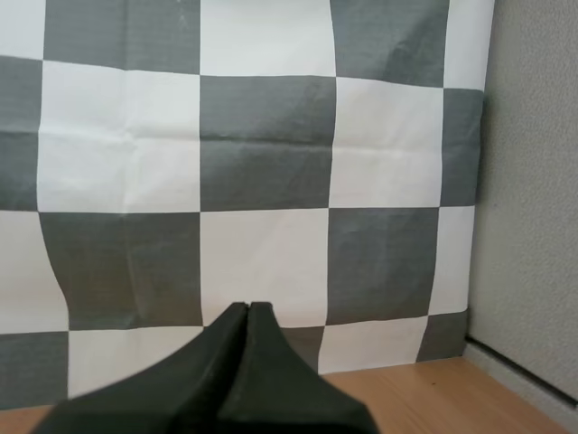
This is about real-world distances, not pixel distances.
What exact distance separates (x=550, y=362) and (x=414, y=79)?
1.183 feet

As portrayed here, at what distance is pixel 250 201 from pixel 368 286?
0.625ft

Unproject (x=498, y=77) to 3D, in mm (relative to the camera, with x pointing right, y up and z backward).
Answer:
(259, 179, -434)

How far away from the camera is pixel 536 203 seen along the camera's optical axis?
39.3 centimetres

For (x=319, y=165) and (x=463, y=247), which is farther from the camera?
(x=463, y=247)

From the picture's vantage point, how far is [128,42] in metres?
0.36

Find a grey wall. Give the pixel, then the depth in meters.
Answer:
[533, 181], 0.395 meters

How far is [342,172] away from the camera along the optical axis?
1.386ft

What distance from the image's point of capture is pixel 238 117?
0.39m

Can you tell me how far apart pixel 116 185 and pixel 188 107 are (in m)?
0.11

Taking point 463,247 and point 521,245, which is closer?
point 521,245

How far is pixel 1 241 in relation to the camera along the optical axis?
1.175ft

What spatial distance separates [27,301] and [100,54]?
0.28 m

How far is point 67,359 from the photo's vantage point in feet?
1.33

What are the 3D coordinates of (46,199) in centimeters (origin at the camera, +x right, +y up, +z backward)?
(-24.8, 2.2, -35.2)

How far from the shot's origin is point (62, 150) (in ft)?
1.14

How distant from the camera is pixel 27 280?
37.6 centimetres

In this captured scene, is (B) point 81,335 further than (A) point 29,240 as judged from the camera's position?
Yes
